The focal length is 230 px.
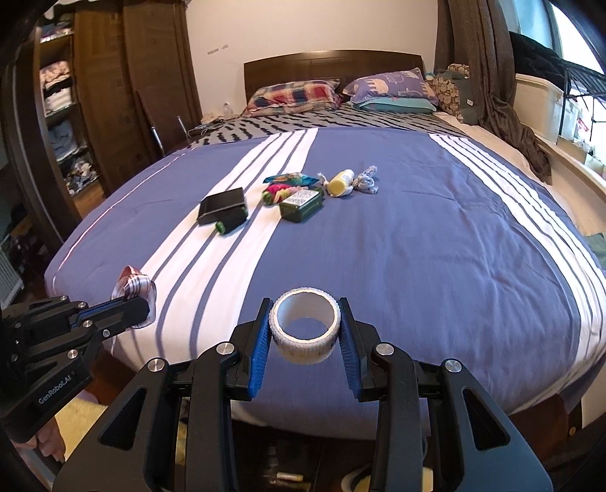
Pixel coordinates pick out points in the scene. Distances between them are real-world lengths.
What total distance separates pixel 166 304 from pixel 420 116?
1558mm

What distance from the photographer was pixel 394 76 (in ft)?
3.999

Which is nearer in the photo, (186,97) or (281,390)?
(281,390)

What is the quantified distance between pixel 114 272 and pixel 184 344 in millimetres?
230

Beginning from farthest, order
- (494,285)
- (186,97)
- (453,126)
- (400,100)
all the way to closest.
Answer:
1. (186,97)
2. (400,100)
3. (453,126)
4. (494,285)

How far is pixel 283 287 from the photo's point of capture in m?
0.244

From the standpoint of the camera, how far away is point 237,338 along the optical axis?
9.1cm

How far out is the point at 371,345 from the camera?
0.279ft

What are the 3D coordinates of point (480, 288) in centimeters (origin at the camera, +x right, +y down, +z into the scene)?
(20.3, 4.4, 20.7)

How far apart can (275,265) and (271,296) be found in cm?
4.6

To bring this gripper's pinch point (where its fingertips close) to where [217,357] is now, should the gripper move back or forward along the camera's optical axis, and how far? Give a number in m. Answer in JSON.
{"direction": "back", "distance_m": 0.055}

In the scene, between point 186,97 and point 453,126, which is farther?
point 186,97

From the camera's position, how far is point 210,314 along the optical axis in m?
0.228

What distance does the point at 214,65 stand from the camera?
1551 mm

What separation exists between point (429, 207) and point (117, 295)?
1.368ft

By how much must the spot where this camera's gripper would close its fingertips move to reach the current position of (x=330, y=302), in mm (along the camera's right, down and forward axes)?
(13, -10, -18)

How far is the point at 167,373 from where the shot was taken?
0.063 meters

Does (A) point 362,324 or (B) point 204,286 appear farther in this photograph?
(B) point 204,286

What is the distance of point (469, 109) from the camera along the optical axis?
0.991 metres

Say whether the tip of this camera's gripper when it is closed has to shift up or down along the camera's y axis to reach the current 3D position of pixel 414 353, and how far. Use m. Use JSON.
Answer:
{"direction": "down", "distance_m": 0.056}

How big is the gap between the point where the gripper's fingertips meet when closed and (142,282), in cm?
10.9

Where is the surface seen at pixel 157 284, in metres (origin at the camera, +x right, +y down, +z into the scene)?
(-0.197, 0.047, 0.273)

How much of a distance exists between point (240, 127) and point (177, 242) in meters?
1.152

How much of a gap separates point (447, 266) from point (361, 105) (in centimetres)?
141.4

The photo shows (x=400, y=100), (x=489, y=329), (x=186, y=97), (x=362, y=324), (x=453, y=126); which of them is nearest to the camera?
(x=362, y=324)

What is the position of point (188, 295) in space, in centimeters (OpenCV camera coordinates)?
(-13.5, 5.5, 25.0)

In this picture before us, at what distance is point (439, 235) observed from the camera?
282 mm
